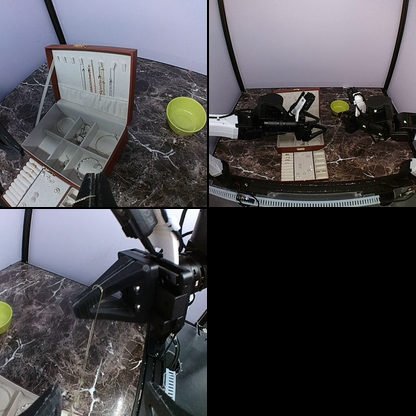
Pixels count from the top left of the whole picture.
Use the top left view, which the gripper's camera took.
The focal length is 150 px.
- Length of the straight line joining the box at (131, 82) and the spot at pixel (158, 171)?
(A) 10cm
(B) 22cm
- B
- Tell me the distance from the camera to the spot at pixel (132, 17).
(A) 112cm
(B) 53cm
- B
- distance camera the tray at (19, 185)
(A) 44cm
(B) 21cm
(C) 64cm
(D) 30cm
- D
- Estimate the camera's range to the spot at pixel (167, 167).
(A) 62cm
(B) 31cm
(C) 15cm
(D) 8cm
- B
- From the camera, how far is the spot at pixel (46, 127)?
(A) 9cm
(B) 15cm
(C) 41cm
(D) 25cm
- C
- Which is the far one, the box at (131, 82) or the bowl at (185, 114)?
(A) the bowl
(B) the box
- A
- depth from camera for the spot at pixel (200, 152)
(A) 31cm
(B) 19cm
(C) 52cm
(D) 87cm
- A
